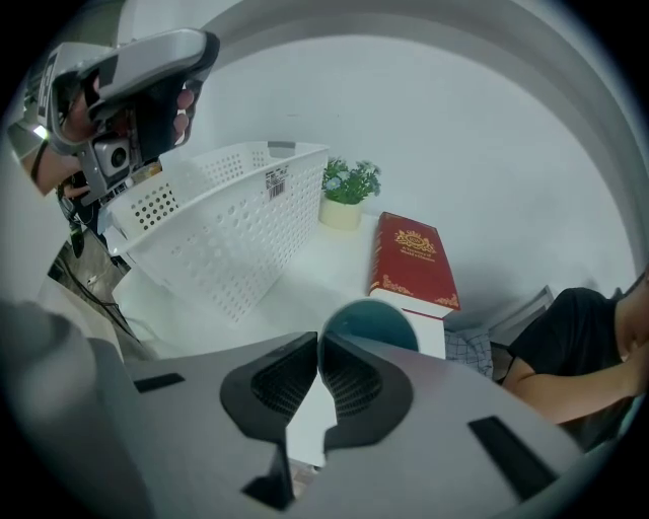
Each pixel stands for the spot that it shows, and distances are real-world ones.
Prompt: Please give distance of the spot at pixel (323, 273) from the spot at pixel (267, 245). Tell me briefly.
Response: Best guess: 142 mm.

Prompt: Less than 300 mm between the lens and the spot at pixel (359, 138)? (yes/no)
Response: No

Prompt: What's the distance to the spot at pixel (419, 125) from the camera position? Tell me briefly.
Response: Looks like 343 mm.

